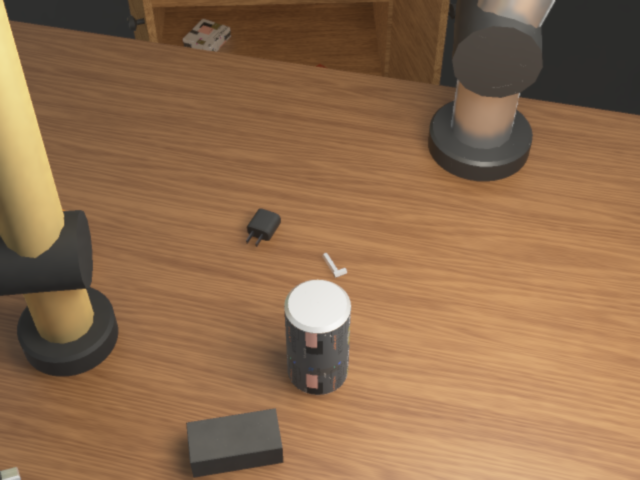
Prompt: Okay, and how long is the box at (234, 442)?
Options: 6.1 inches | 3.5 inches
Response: 3.5 inches

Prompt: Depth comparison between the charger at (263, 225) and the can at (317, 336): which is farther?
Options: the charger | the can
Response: the charger

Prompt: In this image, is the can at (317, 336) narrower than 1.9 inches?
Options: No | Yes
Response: No

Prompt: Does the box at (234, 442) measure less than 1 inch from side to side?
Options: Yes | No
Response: No

